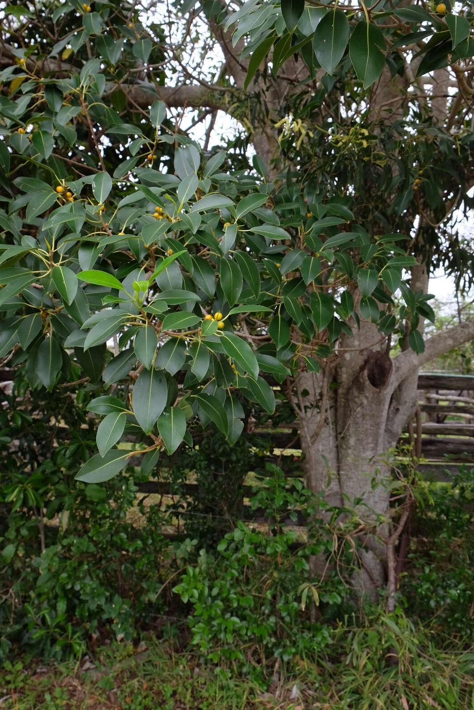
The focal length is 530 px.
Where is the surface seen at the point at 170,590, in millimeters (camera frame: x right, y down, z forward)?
(-341, 1204, 2725)

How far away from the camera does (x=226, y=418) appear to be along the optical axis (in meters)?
1.16

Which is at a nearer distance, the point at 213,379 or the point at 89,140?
the point at 213,379

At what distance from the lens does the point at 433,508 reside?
111 inches

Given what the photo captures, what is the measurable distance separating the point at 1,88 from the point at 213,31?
0.97m

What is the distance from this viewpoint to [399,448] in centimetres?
292

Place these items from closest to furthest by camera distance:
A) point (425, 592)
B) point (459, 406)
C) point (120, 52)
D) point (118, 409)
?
point (118, 409)
point (120, 52)
point (425, 592)
point (459, 406)

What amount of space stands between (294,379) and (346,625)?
112 centimetres

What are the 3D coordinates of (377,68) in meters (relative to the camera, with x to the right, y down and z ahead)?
(0.29, -0.59, 1.08)

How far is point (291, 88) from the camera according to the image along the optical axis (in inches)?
98.9

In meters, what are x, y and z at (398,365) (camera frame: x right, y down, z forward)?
(0.81, 0.05, 2.67)

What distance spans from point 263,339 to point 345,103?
118 cm

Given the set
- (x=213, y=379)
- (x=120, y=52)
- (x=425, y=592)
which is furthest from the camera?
(x=425, y=592)

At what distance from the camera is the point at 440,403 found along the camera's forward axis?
5.21 metres

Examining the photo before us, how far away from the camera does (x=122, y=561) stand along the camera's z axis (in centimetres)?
260

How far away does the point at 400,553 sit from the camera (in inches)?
104

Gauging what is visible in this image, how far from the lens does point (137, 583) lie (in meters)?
2.63

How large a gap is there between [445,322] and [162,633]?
144 inches

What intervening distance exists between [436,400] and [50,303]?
4.48 metres

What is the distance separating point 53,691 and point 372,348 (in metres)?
2.15

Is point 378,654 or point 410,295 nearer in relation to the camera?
point 410,295

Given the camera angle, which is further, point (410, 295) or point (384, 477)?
point (384, 477)

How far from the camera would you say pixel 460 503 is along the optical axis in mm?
2768
